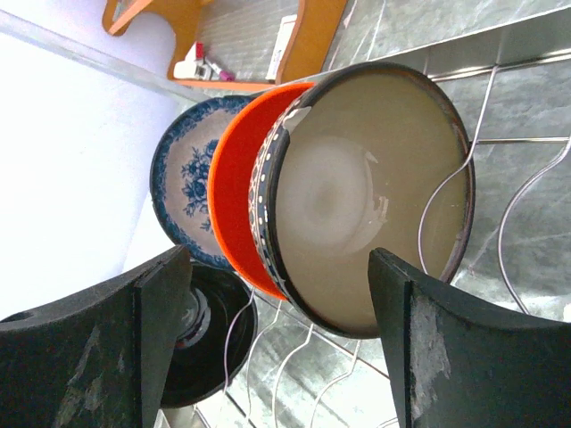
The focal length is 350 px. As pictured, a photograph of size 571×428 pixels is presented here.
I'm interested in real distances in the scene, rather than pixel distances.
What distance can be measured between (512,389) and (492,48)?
201 millimetres

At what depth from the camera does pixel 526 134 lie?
19.0 cm

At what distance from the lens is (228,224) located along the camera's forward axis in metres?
0.169

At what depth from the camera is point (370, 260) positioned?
0.142 m

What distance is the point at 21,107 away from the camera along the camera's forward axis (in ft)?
2.135

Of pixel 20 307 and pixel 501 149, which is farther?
pixel 20 307

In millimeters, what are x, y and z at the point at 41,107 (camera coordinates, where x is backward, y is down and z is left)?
(-666, -200, 481)

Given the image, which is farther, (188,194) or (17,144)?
(17,144)

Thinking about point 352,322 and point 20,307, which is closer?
point 352,322

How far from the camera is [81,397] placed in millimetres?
70

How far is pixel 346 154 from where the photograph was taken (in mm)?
157

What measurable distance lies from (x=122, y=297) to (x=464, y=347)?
0.080m

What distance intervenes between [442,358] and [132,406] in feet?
0.264

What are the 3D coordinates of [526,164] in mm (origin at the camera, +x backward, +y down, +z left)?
(-187, -25, -126)

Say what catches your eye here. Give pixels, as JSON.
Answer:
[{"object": "dark patterned bowl", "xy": [366, 197]}]

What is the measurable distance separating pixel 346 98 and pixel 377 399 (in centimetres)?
19.0

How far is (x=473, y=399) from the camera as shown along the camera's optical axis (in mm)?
67

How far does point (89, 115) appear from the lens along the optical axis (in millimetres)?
710
